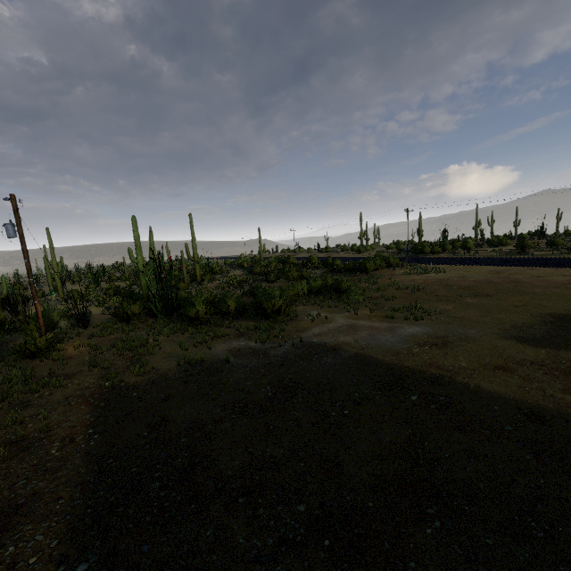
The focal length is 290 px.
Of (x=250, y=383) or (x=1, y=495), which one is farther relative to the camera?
(x=250, y=383)

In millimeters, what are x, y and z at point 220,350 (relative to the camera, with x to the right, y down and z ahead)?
(-3071, 3071, 13555)

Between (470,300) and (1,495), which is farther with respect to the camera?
(470,300)

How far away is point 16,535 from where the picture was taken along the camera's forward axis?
4.97 meters

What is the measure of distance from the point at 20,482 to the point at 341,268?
3158 cm

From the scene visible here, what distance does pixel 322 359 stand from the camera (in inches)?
445

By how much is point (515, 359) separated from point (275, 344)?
30.0 ft

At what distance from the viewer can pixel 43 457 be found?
7.09 m

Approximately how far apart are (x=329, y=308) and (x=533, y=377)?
12.3 m

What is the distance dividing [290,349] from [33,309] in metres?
35.5

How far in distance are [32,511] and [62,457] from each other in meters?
1.63

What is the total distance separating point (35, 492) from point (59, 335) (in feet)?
49.4

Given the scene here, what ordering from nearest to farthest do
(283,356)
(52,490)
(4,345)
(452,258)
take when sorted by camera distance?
(52,490)
(283,356)
(4,345)
(452,258)

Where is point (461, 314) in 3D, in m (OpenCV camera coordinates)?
(9.41, 1.55, 15.24)

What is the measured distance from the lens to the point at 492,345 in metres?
10.8

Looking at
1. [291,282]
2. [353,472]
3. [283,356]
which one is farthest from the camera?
[291,282]

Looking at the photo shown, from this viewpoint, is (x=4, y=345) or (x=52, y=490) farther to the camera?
(x=4, y=345)

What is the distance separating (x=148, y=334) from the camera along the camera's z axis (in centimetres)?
1712

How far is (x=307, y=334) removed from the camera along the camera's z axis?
14742 mm

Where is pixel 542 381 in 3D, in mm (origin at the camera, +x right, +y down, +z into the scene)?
(7370, 2756, 8203)

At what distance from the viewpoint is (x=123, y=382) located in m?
11.0

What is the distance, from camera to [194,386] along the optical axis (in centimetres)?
999

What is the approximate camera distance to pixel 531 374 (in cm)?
863
